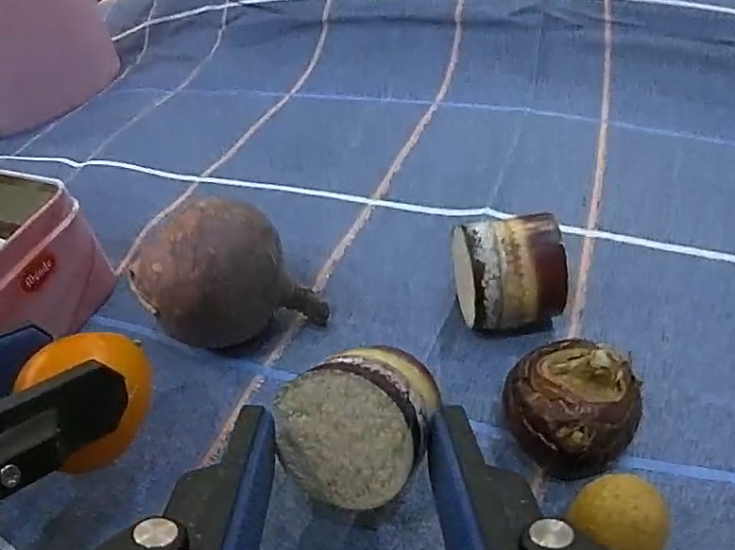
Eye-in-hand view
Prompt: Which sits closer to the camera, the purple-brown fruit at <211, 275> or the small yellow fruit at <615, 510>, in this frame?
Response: the small yellow fruit

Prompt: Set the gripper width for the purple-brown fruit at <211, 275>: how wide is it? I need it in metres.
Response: 0.045 m

